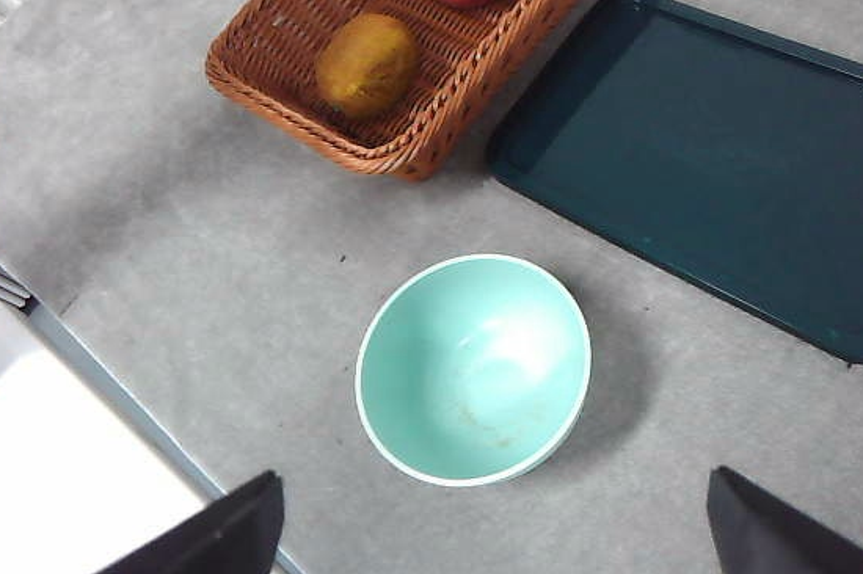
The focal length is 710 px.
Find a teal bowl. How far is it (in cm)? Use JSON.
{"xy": [471, 367], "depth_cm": 40.3}
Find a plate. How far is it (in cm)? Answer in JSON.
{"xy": [736, 152], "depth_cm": 41.0}
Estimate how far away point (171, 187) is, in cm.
52.7
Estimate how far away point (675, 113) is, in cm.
43.2
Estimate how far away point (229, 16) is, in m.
0.588
